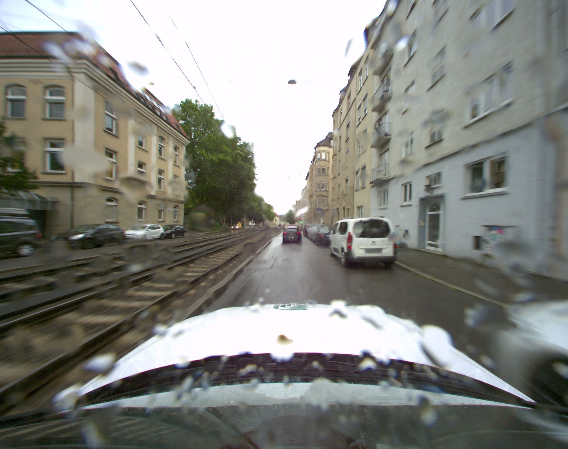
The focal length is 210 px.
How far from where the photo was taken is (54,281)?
16.3 feet

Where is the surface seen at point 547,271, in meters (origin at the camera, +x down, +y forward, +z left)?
(1.22, 5.41, -6.62)

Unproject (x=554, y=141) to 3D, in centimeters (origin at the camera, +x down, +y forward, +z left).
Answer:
(-203, 534, -669)

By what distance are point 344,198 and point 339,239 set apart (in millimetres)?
18493

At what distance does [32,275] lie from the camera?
19.0 ft

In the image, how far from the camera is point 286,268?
7.39m

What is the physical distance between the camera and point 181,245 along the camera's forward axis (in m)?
14.2

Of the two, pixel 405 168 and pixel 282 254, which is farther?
pixel 405 168

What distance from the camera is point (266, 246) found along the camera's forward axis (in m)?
14.8

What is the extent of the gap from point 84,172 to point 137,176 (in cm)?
616

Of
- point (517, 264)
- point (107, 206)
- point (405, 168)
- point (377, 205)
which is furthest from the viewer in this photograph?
point (107, 206)

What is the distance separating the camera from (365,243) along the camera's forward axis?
7.24 meters

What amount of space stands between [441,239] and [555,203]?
462cm

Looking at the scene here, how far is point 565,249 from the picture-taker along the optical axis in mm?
5141

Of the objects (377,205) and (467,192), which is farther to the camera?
(377,205)

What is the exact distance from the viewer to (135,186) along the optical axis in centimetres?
2259

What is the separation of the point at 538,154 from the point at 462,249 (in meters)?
3.79

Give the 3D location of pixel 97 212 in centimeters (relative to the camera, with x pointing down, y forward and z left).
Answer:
(-86, 1803, 1617)

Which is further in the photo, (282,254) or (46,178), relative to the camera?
(46,178)

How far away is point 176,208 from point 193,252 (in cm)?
2401

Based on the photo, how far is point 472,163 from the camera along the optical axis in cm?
846

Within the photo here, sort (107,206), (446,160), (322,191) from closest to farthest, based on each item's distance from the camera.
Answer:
(446,160) < (107,206) < (322,191)

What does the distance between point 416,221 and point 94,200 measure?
2397 centimetres
